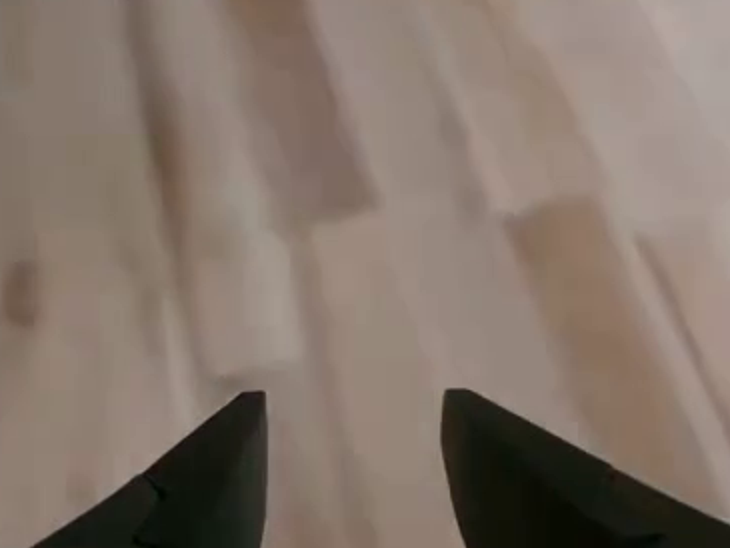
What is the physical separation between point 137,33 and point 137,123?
5.1 cm

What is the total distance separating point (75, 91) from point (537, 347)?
0.236m

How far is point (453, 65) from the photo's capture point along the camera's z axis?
29.1 centimetres

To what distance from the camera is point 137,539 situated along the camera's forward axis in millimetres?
57

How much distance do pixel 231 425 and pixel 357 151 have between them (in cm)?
20.5

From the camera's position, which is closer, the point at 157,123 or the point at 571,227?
the point at 571,227

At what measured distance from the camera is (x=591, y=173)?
10.62 inches

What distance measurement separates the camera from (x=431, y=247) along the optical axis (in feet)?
0.859

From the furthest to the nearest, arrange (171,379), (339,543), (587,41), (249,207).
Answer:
(587,41)
(249,207)
(171,379)
(339,543)

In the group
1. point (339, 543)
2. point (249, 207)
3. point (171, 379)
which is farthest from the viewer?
point (249, 207)

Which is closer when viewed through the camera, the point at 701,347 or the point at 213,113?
the point at 701,347

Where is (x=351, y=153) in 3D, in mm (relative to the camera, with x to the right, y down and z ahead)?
(-7, -51, 279)

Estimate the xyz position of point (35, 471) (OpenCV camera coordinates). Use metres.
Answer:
(-0.128, 0.076, 0.237)

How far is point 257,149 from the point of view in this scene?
282mm

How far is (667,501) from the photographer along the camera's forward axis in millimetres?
70

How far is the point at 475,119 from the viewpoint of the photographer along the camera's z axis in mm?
281

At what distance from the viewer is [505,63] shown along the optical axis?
29.0cm

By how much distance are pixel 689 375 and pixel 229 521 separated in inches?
8.39

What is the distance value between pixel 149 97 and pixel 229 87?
1.49 inches

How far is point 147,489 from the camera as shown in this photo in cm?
6.7

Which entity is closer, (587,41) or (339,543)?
(339,543)

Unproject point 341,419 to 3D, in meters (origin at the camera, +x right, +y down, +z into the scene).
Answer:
(-0.009, 0.054, 0.239)

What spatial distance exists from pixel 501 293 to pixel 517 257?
0.053ft
